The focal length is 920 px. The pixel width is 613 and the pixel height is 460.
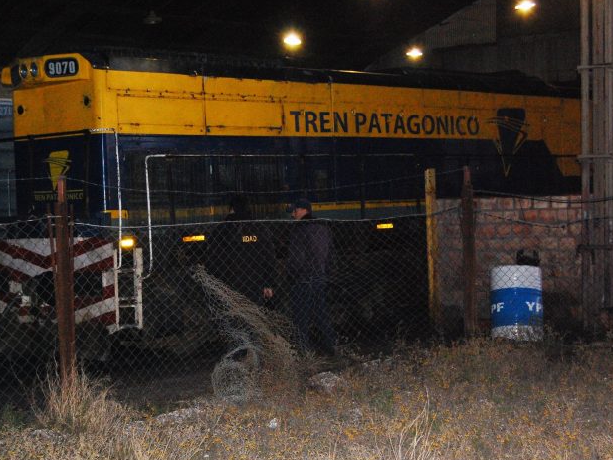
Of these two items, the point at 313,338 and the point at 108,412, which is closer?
the point at 108,412

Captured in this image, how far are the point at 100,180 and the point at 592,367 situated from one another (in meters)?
5.61

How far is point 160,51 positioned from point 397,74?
30.7 ft

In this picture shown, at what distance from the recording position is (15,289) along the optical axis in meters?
10.5

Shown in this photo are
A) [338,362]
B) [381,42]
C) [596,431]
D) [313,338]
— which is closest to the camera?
[596,431]

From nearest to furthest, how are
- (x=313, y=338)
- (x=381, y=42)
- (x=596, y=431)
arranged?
1. (x=596, y=431)
2. (x=313, y=338)
3. (x=381, y=42)

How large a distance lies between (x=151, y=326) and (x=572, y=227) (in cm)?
498

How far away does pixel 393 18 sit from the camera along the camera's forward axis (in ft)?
76.6

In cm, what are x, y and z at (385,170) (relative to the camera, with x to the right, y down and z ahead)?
(116, -87, 1343)

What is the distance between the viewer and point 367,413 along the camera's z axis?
677 cm

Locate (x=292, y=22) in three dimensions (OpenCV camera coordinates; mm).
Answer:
(-352, -5073, 22492)

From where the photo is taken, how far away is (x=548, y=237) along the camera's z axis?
10939mm

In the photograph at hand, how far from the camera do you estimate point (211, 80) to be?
11.5 m

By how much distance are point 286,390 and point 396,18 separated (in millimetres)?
17302

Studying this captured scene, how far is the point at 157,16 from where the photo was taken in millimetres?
20072

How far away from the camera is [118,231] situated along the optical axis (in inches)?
398

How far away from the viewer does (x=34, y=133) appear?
11.3m

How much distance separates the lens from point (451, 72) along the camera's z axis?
15.1 m

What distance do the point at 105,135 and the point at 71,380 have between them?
4107 millimetres

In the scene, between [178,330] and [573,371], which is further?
[178,330]

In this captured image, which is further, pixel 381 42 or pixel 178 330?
pixel 381 42

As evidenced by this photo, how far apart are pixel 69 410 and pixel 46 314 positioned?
11.6 ft

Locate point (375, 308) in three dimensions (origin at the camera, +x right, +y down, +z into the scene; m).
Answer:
(0.92, 1.04, 12.27)
